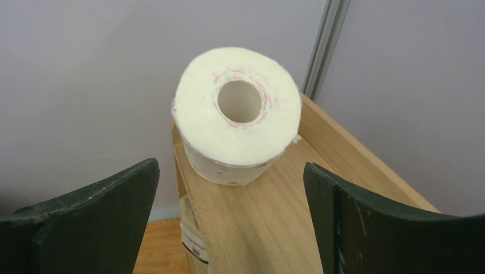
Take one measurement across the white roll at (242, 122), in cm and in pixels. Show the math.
Actual size ≈ 10.4 cm
Edge pixels: (187, 66), (277, 157)
Size in pixels = √((277 - 187)² + (157 - 66)²) = 128 px
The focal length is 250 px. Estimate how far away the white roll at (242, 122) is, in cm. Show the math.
Depth = focal length · actual size / size in pixels = 250 · 10.4 / 128 = 20.3 cm
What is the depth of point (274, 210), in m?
0.268
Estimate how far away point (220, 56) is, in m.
0.213
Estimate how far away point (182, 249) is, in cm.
65.2
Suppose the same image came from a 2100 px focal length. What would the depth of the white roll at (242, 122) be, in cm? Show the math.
Depth = focal length · actual size / size in pixels = 2100 · 10.4 / 128 = 170.6 cm
